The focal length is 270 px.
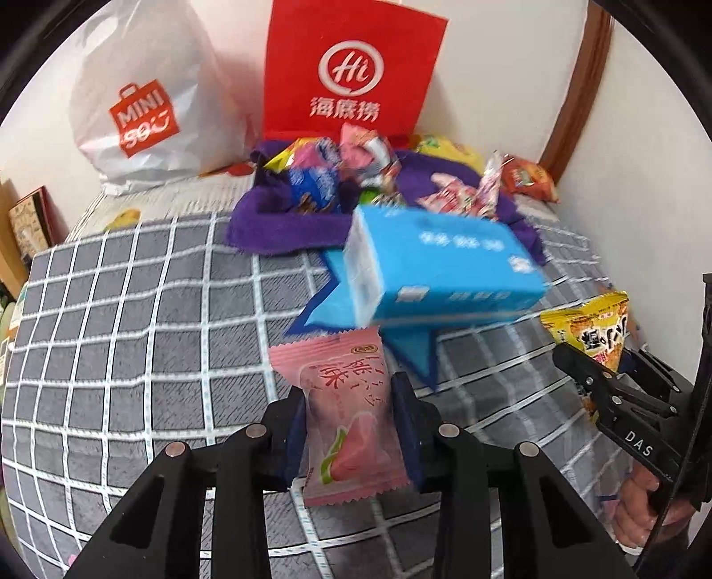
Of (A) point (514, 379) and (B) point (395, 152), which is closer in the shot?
(A) point (514, 379)

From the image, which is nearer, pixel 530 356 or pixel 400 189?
pixel 530 356

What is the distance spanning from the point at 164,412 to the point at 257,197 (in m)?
0.185

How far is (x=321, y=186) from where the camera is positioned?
222 millimetres

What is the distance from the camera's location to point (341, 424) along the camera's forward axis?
97 mm

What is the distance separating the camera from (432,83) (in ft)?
1.215

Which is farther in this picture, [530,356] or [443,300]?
[530,356]

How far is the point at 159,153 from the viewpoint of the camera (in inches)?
9.58

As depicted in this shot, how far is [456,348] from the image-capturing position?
201 millimetres

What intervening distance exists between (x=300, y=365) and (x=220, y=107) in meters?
0.345

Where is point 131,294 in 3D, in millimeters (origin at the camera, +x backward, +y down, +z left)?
(-176, -13, 185)

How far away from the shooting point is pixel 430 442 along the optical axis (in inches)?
2.86

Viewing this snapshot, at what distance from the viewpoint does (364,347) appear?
0.116 metres

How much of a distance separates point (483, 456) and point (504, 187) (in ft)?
1.929

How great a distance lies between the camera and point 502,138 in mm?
475

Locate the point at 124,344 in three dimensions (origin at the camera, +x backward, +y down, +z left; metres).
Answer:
(-0.151, 0.026, 0.168)

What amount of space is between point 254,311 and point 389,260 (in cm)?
10.2
